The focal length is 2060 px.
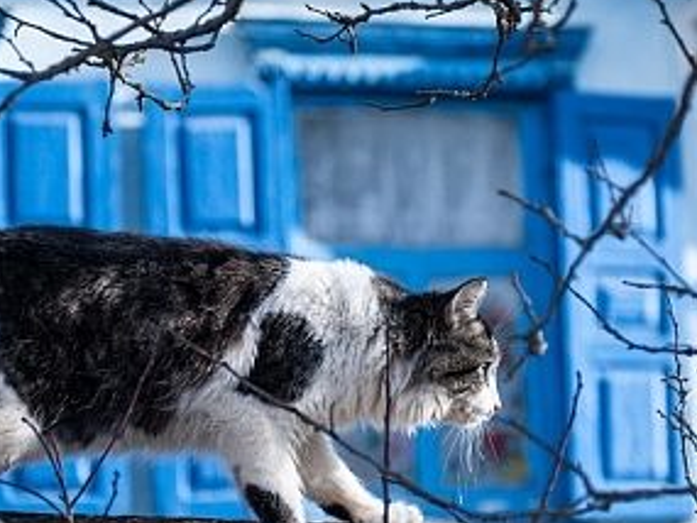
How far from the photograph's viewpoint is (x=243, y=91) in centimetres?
679

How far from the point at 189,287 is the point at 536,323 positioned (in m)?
1.55

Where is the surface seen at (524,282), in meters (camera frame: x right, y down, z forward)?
(0.60, 0.07, 7.05)

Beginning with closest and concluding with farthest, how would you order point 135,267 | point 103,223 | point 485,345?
point 135,267, point 485,345, point 103,223

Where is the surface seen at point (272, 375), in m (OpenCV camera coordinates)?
(-0.14, 0.21, 3.87)

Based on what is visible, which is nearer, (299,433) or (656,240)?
(299,433)

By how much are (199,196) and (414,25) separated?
934 millimetres

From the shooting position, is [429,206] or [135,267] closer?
[135,267]

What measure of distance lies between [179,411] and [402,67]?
3345 mm

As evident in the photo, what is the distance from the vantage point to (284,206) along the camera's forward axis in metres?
6.86

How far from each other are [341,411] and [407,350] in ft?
0.80

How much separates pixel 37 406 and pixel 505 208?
12.5 feet

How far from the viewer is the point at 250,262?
12.9 feet

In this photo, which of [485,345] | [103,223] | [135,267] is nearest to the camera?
[135,267]

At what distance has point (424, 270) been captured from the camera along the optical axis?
284 inches

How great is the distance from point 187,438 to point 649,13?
383cm

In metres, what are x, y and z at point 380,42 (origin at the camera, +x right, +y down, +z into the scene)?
(0.11, -0.73, 6.93)

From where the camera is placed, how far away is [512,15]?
10.0 ft

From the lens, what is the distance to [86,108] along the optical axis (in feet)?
21.9

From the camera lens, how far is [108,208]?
6668 mm

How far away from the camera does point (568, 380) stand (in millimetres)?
6897

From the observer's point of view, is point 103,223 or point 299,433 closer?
point 299,433

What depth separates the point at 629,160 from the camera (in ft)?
23.3
